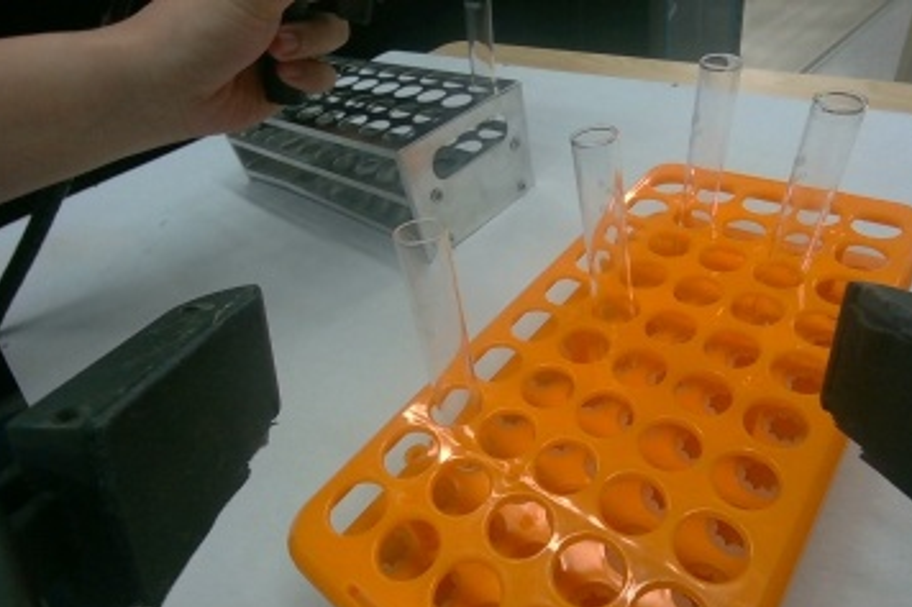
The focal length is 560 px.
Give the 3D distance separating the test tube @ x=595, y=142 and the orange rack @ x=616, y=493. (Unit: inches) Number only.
4.1

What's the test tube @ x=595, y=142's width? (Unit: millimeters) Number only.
15

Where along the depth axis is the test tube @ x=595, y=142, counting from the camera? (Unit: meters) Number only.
0.171

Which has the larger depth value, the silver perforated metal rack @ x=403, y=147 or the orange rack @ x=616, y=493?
silver perforated metal rack

